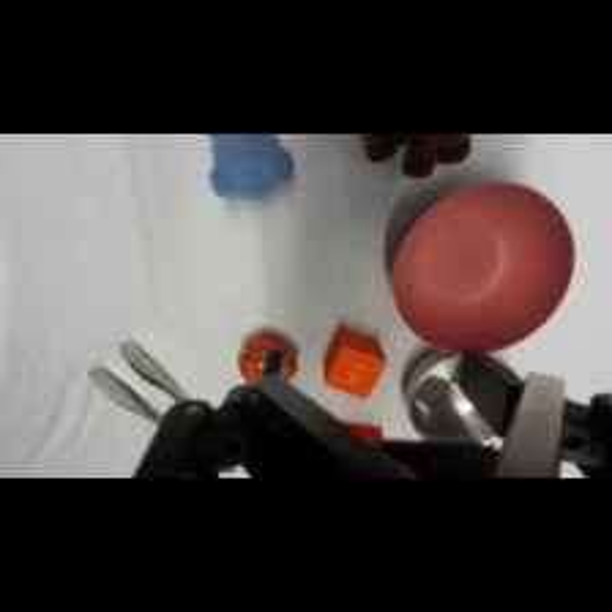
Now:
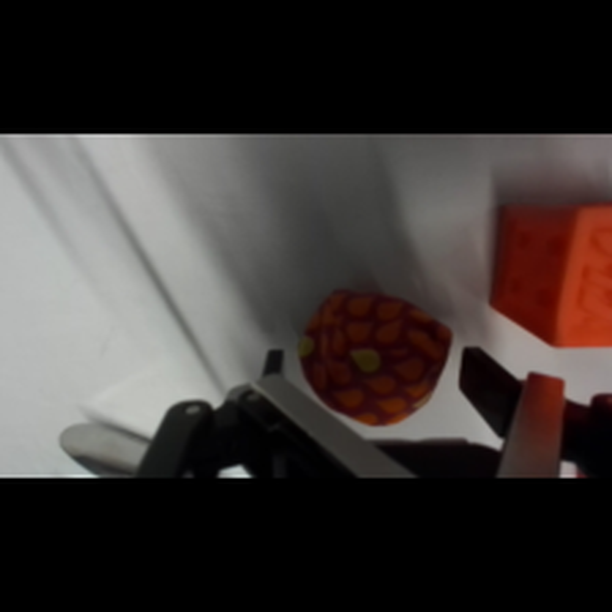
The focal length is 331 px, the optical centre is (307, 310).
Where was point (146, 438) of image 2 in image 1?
[152, 359]
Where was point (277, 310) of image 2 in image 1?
[236, 328]
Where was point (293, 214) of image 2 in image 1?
[258, 296]
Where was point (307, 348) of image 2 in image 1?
[242, 350]
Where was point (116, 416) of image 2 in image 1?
[143, 344]
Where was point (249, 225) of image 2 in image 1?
[239, 293]
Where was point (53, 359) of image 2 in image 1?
[127, 309]
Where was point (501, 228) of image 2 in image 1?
[334, 333]
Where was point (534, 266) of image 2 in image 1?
[332, 353]
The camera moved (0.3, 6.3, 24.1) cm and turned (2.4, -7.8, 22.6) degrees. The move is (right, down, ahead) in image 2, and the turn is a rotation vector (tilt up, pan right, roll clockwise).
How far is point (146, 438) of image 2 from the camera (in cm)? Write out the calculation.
In image 1: (152, 359)
Lens distortion: small
With the camera's turn undone = (152, 359) rotated by (-2.4, 7.8, -22.6) degrees = (233, 416)
Shift in x = 233 - 146 = 87 px
Pixels from centre = 233 - 307 = -74 px
Depth = (focal length * move right - pixels from centre * move ahead) / shift = (331 * 0.3 - (-74) * 24.1) / 87 = (99.3 - (-1783.4)) / 87 = 1882.7 / 87 = 21.6 cm
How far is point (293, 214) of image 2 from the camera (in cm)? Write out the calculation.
In image 1: (258, 296)
Lens distortion: small
With the camera's turn undone = (258, 296) rotated by (-2.4, 7.8, -22.6) degrees = (303, 321)
Shift in y = 321 - 214 = 107 px
Pixels from centre = 321 - 310 = 11 px
Depth = (focal length * move down - pixels from centre * move ahead) / shift = (331 * 6.3 - 11 * 24.1) / 107 = (2085.3 - 265.1) / 107 = 1820.2 / 107 = 17.0 cm
